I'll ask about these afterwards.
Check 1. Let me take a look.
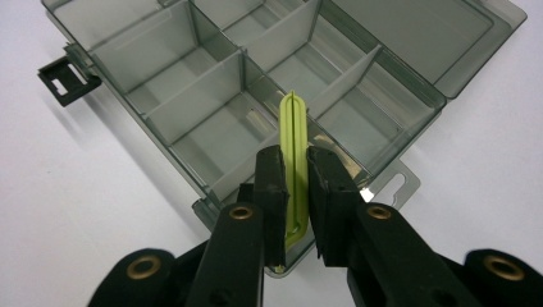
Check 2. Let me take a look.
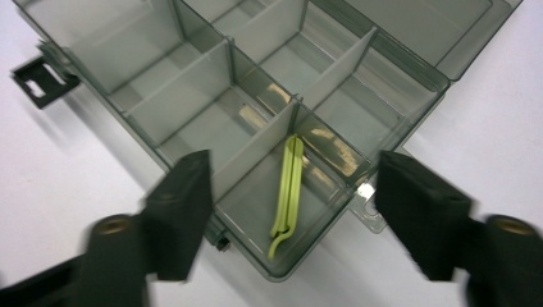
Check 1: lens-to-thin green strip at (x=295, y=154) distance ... 9.0 centimetres.
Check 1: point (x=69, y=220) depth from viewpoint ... 15.6 centimetres.
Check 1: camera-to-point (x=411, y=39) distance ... 21.1 centimetres.
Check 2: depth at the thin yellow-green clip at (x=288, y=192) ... 15.6 centimetres.
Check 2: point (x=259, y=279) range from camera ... 14.3 centimetres.
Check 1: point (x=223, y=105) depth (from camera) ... 18.5 centimetres.
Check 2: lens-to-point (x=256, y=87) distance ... 15.7 centimetres.
